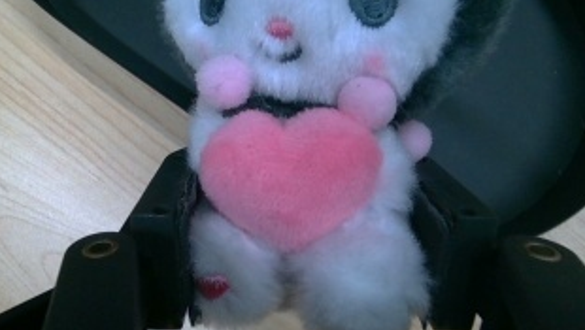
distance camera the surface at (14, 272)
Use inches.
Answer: 7.1 in
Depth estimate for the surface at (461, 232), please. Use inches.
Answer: 2.8 in
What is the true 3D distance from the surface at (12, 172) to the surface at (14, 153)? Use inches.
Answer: 0.4 in
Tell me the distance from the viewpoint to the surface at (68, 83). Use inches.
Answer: 7.4 in
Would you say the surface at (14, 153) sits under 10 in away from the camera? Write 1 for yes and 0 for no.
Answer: 1
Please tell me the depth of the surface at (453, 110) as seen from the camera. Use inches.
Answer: 7.7 in
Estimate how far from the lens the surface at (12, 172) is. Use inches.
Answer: 7.2 in
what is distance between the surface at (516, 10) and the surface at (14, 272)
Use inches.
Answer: 10.4 in
